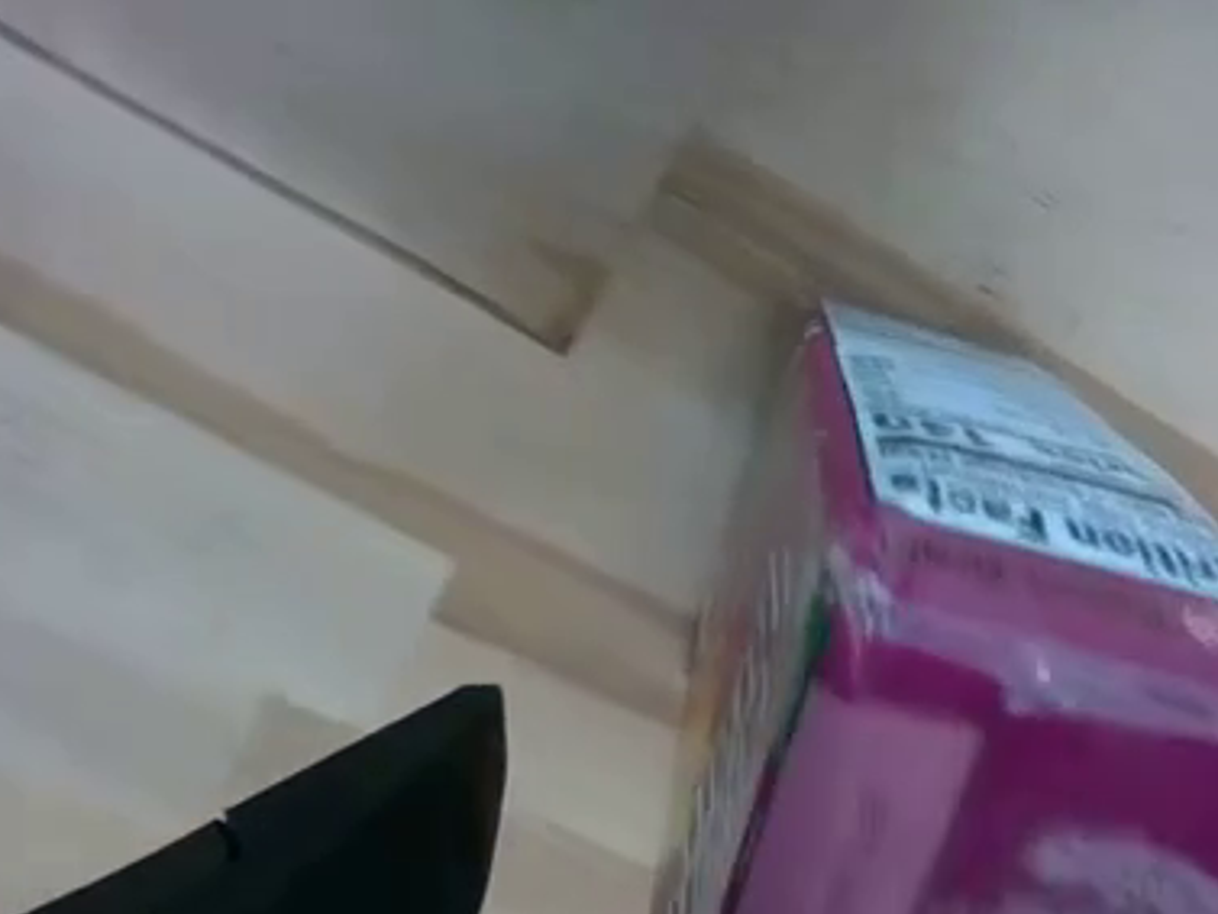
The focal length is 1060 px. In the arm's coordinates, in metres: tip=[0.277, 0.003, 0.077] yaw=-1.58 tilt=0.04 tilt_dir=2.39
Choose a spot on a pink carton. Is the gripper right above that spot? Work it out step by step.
Pink carton: pixel (1012, 828)
Where the gripper would land: (849, 740)
Gap right in the image ≈ 0.007 m
Gap up in the image ≈ 0.018 m (measured parallel to the ground, though from here the point appears below the landing spot)
Image right, in the arm's axes = (cos(yaw), sin(yaw)) = (cos(-1.58), sin(-1.58)) = (-0.009, -1.000)
Image up, in the arm's axes = (-sin(yaw), cos(yaw)) = (1.000, -0.009)
Move = gap right * image right + gap up * image up = 0.007 * (-0.009, -1.000) + 0.018 * (1.000, -0.009) = (0.018, -0.007) m
New position = tip + move = (0.277, 0.003) + (0.018, -0.007) = (0.295, -0.004) m
Length of the move = sqrt(0.018^2 + (-0.007)^2) = 0.019 m
Lined up (within 0.02 m)? 0.019 < 0.02, so yes
